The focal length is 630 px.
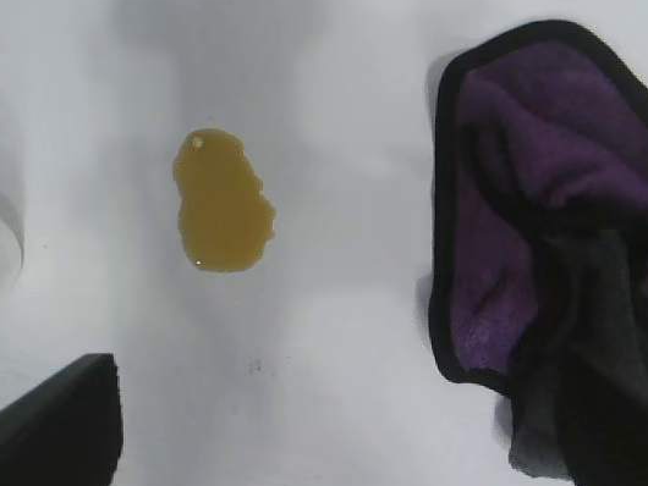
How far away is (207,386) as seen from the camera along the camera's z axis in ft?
1.023

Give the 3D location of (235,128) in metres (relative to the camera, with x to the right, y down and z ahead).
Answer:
(-0.044, -0.056, 0.308)

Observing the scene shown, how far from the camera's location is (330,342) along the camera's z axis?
294 mm

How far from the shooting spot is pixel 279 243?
0.990ft

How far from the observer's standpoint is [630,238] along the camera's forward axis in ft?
0.854

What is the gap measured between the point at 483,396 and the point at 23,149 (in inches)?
10.50

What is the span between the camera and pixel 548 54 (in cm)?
26.8

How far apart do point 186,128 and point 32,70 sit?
9.7 centimetres

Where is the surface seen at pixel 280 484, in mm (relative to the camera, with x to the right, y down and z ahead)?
(-21, 115, 301)

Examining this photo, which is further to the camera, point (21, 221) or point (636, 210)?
point (21, 221)

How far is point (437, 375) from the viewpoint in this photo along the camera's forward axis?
282mm

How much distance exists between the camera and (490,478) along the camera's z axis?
27.9 cm

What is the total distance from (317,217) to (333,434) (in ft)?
0.333

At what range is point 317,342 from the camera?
0.296 metres

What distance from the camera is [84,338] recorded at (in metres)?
0.332

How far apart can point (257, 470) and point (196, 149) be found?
0.524ft

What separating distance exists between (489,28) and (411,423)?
0.588 ft

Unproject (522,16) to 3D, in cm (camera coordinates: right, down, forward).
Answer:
(8.6, -9.8, 27.1)

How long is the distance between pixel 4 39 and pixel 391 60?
213 mm
